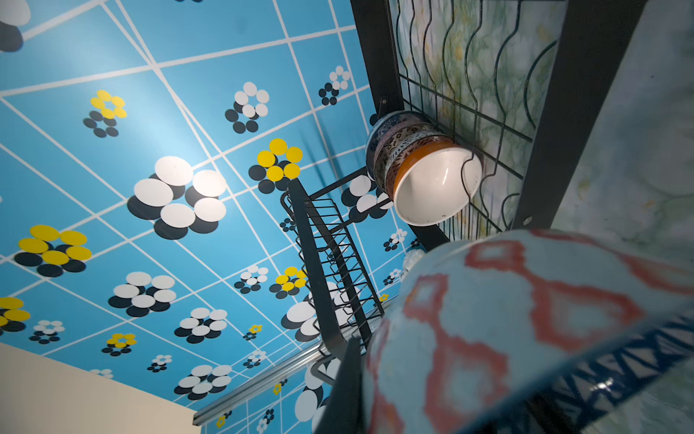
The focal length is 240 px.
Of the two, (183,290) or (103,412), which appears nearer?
(183,290)

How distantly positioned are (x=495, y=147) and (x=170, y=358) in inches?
37.25

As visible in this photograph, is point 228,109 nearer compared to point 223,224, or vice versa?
point 228,109

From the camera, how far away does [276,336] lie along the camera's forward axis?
81.8 cm

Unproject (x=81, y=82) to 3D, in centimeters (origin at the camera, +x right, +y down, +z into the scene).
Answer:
(-38.8, -16.8, 33.6)

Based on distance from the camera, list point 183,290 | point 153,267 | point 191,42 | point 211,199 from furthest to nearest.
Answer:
point 183,290, point 153,267, point 211,199, point 191,42

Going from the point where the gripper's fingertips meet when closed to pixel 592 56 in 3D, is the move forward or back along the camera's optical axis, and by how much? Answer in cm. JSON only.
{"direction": "forward", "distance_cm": 2.6}

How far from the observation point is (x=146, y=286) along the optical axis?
547mm

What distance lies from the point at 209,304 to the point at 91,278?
234 millimetres

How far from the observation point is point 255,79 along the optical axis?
40.5cm

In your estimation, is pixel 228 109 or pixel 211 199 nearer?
pixel 228 109

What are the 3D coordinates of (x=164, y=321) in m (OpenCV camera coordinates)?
(-0.504, 0.261, 0.621)

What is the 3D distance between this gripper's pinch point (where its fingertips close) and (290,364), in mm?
949

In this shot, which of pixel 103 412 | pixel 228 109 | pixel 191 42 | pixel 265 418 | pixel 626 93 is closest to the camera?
pixel 626 93

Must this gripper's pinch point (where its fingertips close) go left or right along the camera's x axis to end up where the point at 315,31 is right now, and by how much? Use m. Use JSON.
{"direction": "left", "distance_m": 0.075}

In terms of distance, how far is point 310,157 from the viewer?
515mm

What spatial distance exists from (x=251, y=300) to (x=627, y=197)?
2.488 ft

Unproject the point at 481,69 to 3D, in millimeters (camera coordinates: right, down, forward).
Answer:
(121, -134, 243)

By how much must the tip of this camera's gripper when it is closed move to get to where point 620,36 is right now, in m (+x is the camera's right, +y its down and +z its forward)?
(0.131, -0.134, 0.027)

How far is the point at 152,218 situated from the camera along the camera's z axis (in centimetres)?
47.0

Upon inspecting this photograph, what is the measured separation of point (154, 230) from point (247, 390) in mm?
678

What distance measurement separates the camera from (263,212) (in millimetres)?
549

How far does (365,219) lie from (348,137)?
0.230 meters

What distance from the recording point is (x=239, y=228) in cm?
54.8

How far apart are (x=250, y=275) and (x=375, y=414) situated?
0.655m

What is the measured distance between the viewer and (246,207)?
52.6cm

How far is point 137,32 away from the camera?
32.8 cm
